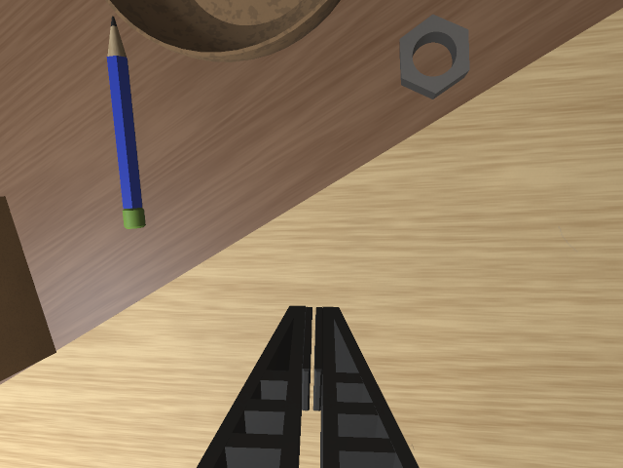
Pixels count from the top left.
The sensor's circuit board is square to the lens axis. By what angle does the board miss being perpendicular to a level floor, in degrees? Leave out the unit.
77
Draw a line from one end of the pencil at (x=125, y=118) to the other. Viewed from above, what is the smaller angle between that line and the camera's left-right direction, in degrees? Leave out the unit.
87
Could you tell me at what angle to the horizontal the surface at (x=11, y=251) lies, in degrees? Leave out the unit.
90
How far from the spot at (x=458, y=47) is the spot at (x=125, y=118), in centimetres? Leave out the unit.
15
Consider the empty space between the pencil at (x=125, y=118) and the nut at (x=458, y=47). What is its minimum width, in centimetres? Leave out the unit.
12
